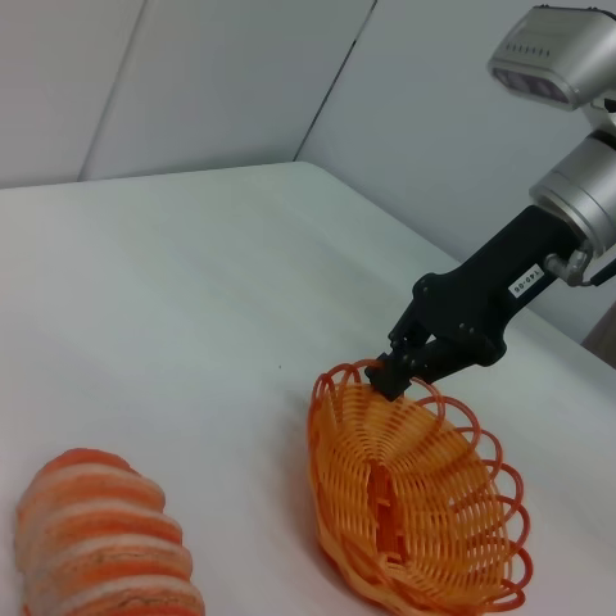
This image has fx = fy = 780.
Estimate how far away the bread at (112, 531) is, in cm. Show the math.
Physical size ~ 6.4 cm
Edges: (14, 531), (181, 531)
Size in the image = 181 - 14 = 167 px
Distance = focal length * physical size / size in the image = 780 * 6.4 / 167 = 29.9 cm
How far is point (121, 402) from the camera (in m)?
0.413
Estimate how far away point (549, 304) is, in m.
0.821
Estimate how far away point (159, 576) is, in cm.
28.6
